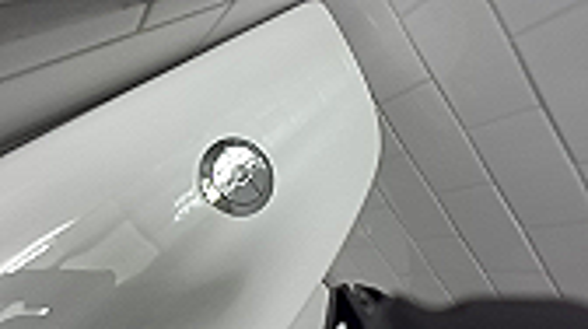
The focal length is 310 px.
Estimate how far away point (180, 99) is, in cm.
22.0
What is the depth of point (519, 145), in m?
0.346
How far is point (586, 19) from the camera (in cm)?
26.6
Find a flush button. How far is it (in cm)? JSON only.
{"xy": [232, 176], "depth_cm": 22.6}
